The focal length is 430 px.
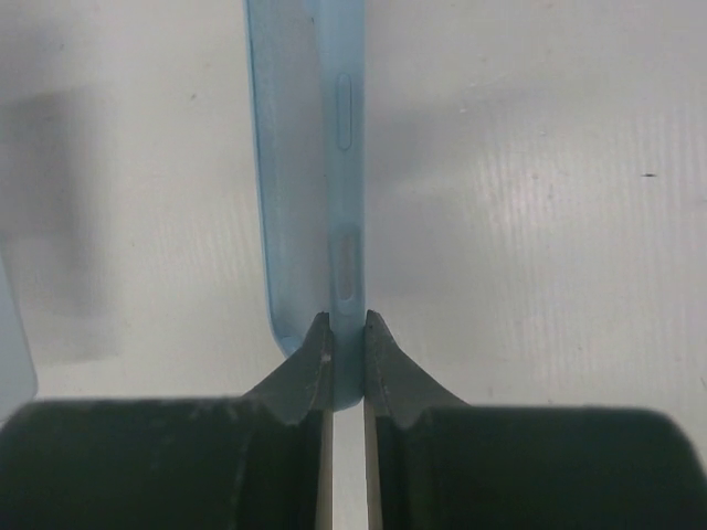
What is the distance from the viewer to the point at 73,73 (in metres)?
0.22

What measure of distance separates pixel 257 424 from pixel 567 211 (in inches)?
7.12

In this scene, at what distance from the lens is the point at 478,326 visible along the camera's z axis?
0.657 feet

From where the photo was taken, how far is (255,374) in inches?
8.97

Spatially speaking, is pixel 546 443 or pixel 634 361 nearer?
pixel 546 443

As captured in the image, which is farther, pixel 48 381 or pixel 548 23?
pixel 48 381

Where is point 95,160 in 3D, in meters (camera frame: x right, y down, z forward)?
(-0.135, -0.057, 0.223)

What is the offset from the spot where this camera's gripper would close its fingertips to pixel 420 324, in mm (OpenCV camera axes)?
(33, 8, 56)

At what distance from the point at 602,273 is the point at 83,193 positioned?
25.9 centimetres

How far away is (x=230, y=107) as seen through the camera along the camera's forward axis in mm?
204

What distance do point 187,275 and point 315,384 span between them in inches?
6.38

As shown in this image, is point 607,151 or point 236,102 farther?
point 236,102

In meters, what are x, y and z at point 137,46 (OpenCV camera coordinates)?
(-0.106, -0.109, 0.207)

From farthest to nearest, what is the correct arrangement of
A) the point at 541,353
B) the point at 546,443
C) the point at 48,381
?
the point at 48,381 > the point at 541,353 > the point at 546,443

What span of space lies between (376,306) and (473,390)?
0.06 m

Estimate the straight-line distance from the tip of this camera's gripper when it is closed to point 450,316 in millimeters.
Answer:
70

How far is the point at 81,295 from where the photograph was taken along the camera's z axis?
240mm

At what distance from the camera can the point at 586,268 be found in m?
0.19

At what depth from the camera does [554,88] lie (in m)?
0.18

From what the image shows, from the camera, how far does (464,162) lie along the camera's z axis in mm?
188

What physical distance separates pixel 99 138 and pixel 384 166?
0.15m

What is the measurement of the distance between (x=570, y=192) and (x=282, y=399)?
0.16 metres

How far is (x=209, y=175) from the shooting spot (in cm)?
21.3

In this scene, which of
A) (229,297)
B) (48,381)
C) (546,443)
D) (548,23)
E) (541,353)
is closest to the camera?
(546,443)

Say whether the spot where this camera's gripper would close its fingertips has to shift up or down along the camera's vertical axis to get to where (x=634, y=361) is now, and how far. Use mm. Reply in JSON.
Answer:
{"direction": "down", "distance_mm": 23}

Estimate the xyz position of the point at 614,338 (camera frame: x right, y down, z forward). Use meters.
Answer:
(0.115, 0.030, 0.189)

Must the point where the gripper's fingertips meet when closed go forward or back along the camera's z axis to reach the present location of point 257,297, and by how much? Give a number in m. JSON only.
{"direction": "forward", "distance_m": 0.070}
